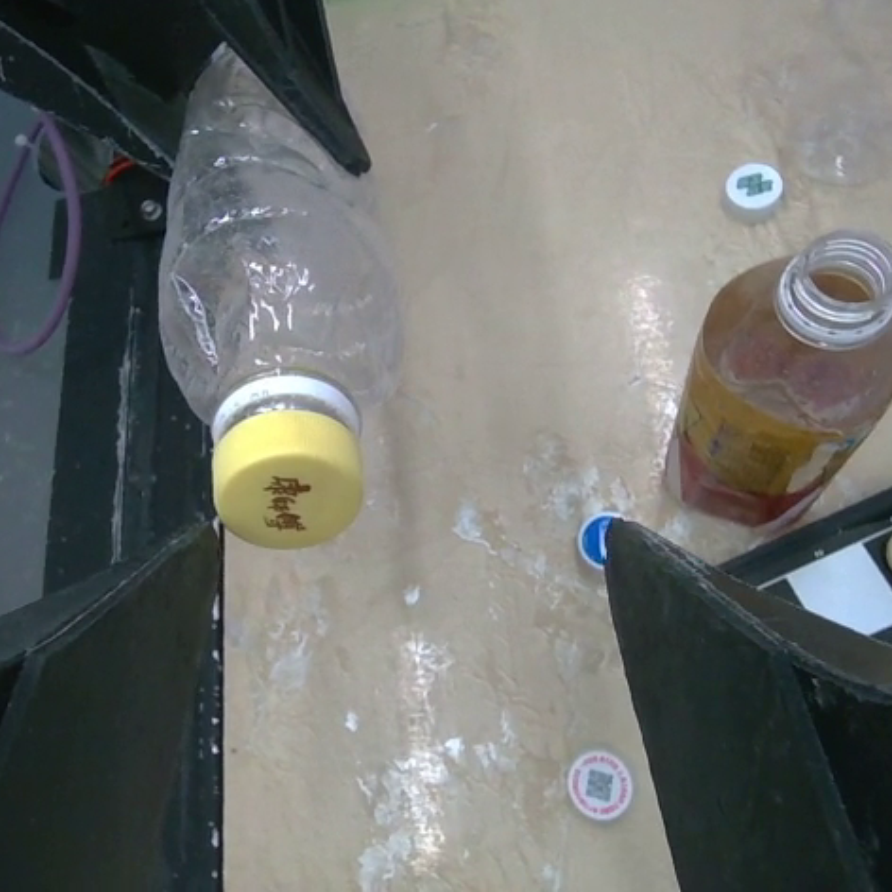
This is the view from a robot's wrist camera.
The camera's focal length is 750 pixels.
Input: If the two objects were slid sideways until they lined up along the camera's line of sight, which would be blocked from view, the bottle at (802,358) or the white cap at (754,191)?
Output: the white cap
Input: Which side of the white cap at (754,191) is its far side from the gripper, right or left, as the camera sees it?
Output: right
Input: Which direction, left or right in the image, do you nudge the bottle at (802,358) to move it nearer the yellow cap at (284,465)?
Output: left
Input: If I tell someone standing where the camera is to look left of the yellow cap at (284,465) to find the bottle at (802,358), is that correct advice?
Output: no
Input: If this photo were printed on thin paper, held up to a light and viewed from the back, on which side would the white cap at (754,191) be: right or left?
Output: left
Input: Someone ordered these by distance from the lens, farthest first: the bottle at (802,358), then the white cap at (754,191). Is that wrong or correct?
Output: wrong
